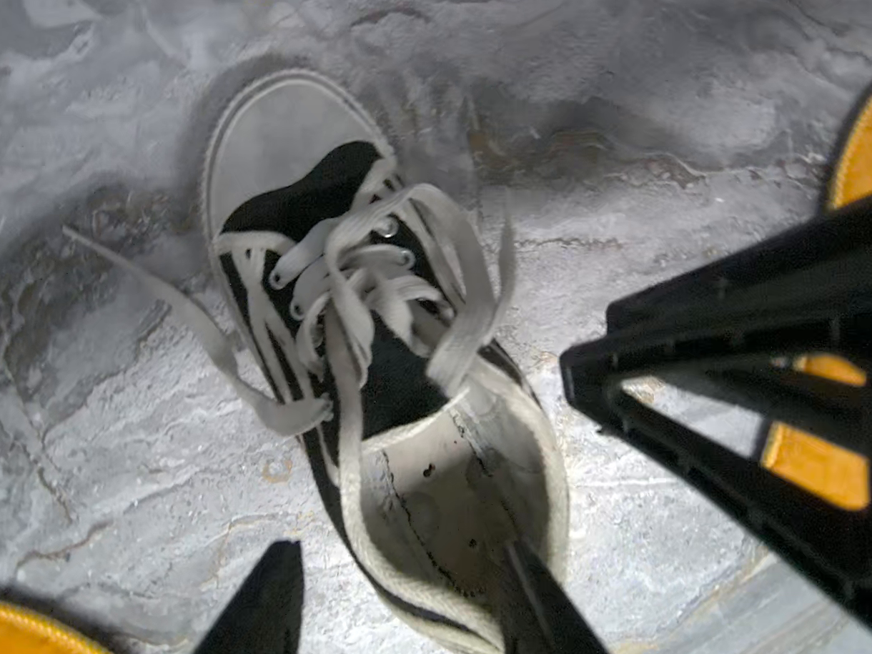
Input: Tell me the gap between the fingertips and the shoe at <359, 310>. (in inches) Just the number.
Output: 2.7
